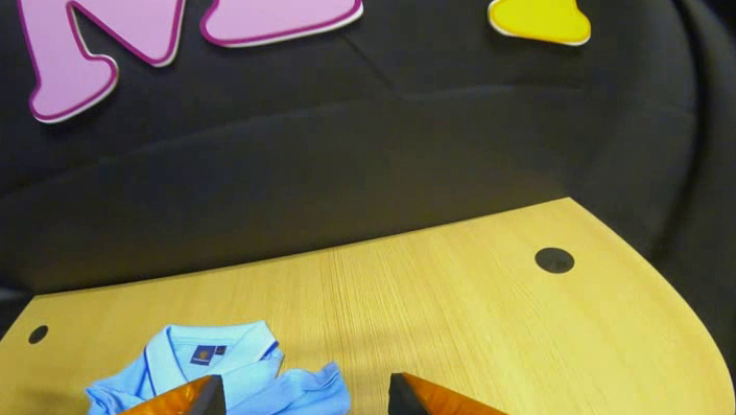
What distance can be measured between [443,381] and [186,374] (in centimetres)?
28.4

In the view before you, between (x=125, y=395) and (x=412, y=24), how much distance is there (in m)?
0.56

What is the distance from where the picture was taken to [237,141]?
1.088ft

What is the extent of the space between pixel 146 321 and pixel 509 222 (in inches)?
21.96

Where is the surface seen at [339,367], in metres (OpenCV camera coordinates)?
(-0.021, 0.174, 0.290)

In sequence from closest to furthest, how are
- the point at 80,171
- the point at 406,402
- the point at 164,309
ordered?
the point at 406,402
the point at 80,171
the point at 164,309

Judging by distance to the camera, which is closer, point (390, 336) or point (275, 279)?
point (390, 336)

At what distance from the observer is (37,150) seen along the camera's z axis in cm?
24.6

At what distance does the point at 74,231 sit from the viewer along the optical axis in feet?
1.11

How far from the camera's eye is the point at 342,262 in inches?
17.64

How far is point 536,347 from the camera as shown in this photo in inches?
10.66

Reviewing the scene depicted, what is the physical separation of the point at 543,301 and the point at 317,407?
0.26 m

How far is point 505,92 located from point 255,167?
0.31m

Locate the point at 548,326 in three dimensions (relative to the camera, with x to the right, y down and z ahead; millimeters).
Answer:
(193, 129, 291)

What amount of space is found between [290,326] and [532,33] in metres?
0.49

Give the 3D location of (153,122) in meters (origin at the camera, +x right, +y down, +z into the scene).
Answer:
(-0.216, -0.107, 0.288)

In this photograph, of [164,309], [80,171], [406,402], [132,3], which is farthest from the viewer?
[164,309]

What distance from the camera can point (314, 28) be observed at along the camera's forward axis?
27.7 cm

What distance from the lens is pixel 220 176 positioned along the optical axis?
0.35m

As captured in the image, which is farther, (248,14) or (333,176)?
(333,176)

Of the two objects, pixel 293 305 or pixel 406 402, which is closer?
pixel 406 402

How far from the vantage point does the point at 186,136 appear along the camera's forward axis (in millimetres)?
310

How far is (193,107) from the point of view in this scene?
0.29 m
